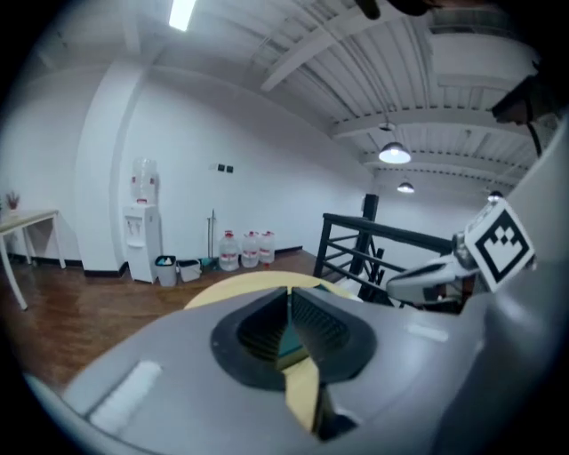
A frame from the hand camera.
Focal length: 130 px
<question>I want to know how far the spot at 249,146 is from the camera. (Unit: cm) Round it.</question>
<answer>156 centimeters or so.</answer>
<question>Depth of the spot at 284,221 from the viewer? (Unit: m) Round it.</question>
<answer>Roughly 2.25 meters from the viewpoint.</answer>
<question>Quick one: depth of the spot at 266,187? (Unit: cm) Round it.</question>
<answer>About 188 centimeters.</answer>
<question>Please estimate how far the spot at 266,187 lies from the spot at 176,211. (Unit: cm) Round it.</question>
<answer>Around 120 centimeters, point to point.</answer>
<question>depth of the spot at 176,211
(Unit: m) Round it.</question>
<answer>Roughly 1.24 meters from the viewpoint.</answer>
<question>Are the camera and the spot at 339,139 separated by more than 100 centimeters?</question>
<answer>yes</answer>
